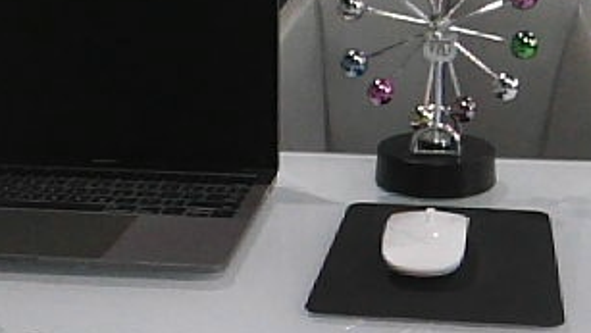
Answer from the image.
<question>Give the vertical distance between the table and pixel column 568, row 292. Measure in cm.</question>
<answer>~0.0 cm</answer>
